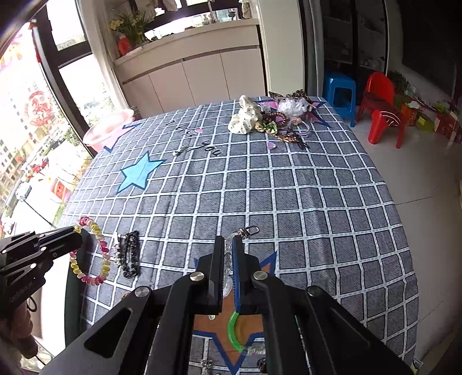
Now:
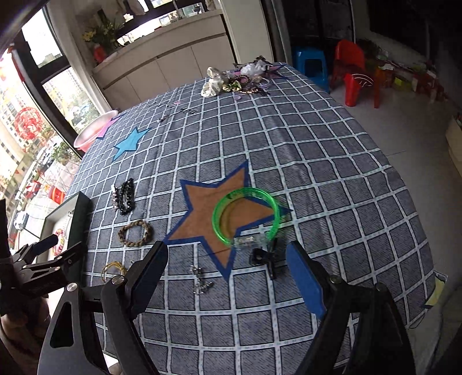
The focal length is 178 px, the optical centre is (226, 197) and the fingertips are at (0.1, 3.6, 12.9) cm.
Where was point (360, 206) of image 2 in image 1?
[371, 320]
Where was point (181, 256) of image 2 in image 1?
[192, 346]
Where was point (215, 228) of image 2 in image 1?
[229, 330]
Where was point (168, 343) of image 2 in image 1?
out of view
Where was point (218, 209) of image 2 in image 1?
[236, 314]
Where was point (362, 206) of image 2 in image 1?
[373, 320]
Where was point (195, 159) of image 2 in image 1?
[214, 234]
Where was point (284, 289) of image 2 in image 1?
out of view
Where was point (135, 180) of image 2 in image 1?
[142, 235]
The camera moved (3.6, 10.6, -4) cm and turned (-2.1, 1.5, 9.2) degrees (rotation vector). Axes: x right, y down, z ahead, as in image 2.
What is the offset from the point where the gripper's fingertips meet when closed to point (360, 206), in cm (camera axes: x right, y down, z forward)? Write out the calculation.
In image 1: (371, 320)
Lens distortion: too large to triangulate
Depth ~ 17.1 cm
Right of the camera ~ 16.3 cm
Down from the camera ~ 1.2 cm
Offset = (right, down, depth) - fingertips = (16.3, 1.2, 17.1) - (0.1, 3.6, 12.9) = (16.2, -2.4, 4.2) cm
Would closing now pinch that exact spot? no
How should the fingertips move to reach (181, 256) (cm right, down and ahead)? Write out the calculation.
In image 1: (192, 346)
Lens distortion: too large to triangulate
Depth ~ 19.8 cm
Right of the camera ~ -5.3 cm
Down from the camera ~ 7.0 cm
Offset = (right, down, depth) - fingertips = (-5.3, 7.0, 19.8) - (0.1, 3.6, 12.9) = (-5.4, 3.4, 6.9) cm
Would closing now pinch that exact spot? no
